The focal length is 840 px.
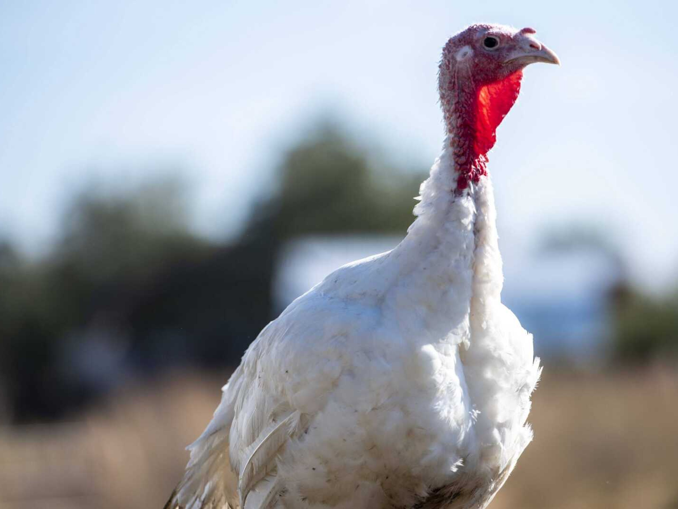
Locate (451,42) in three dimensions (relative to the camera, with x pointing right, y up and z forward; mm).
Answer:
(499, 942, 3725)

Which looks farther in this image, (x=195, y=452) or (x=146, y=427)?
(x=146, y=427)

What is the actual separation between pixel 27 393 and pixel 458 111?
19.9 meters

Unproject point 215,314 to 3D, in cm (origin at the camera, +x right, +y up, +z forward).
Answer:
(-364, -177, 2464)

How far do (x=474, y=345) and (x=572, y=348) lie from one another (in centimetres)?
1299

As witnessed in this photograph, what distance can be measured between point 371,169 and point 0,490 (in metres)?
22.2

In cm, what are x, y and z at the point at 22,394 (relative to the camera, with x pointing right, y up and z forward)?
(-803, -354, 2105)

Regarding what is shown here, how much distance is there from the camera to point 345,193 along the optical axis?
31292 mm

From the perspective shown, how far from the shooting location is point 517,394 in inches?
146

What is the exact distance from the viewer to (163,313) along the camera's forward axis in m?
25.2

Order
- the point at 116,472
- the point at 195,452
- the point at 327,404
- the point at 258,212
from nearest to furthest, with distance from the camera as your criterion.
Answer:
the point at 327,404 → the point at 195,452 → the point at 116,472 → the point at 258,212

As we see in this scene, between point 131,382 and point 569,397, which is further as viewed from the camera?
point 131,382

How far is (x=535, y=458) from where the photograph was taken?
929 centimetres

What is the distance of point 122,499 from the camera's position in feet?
31.4

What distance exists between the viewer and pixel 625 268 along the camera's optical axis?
941 inches

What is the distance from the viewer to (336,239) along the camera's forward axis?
29847mm

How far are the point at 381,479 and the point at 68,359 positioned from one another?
20.4 meters

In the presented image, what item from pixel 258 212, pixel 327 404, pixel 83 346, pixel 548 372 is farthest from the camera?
pixel 258 212

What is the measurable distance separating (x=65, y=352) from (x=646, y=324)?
15861mm

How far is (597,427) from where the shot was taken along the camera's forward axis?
9983mm

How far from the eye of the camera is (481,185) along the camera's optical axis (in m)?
3.61

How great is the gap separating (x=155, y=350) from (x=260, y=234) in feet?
19.3
